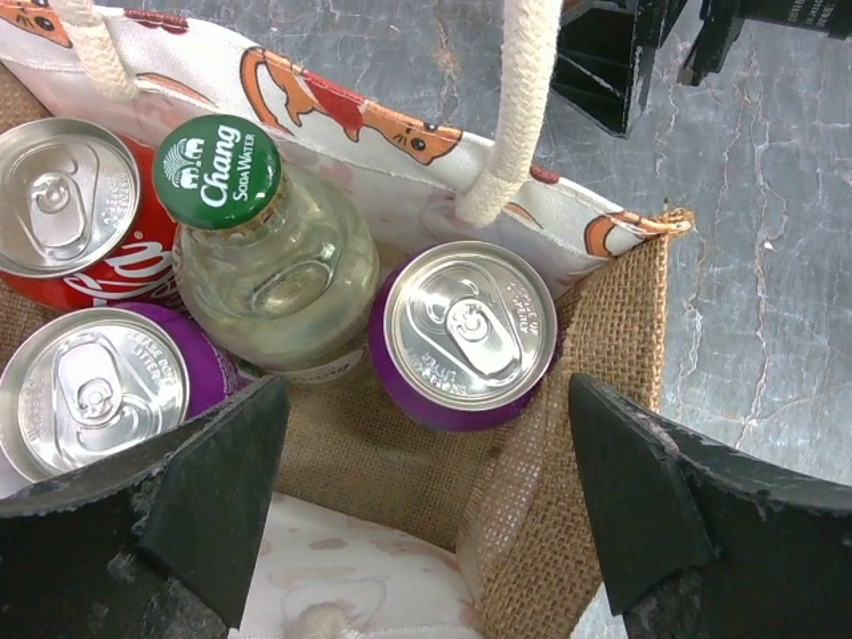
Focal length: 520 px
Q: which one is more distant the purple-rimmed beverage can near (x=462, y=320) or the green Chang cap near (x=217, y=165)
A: the purple-rimmed beverage can
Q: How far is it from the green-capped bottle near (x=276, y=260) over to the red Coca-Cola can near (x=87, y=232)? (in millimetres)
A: ~68 millimetres
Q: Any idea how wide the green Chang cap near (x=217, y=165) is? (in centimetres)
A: ~2.7 centimetres
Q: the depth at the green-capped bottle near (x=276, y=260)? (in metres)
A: ~0.141 metres
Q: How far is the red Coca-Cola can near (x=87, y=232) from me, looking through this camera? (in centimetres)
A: ~15.9 centimetres
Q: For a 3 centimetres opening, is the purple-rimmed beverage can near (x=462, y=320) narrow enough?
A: no
